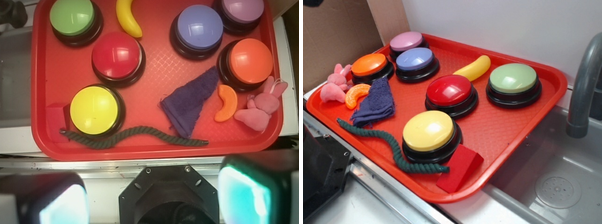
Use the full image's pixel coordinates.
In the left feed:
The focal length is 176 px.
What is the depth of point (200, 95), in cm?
27.5
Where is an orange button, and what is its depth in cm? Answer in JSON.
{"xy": [249, 61], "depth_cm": 25.9}
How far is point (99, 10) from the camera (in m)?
0.281
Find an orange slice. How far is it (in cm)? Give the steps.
Pixel: (226, 102)
Edges: (224, 121), (228, 86)
Span in pixels = √((228 - 224)² + (121 - 86)²) = 35 px
True span ≈ 5.6 cm
Distance from the camera = focal length · true span / span in pixels = 176 · 5.6 / 35 = 28.2 cm
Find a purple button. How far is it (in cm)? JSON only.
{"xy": [199, 28], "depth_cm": 25.9}
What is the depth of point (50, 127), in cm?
27.4
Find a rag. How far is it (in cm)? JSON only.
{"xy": [190, 103], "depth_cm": 27.5}
